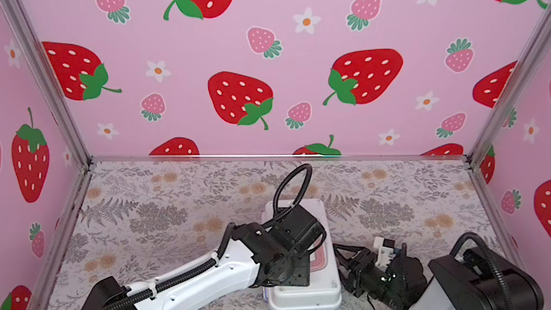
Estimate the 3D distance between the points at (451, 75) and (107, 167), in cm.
99.1
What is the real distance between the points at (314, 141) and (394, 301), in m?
0.56
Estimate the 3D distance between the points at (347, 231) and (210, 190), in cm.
39.7
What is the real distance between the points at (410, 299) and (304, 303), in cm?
20.7
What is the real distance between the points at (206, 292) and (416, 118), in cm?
89.5
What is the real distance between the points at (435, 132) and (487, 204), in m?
0.26
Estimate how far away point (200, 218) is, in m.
1.11
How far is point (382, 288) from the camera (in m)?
0.85
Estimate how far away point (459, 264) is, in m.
0.60
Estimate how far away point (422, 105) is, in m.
1.14
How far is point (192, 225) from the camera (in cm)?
109.6
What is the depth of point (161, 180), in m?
1.19
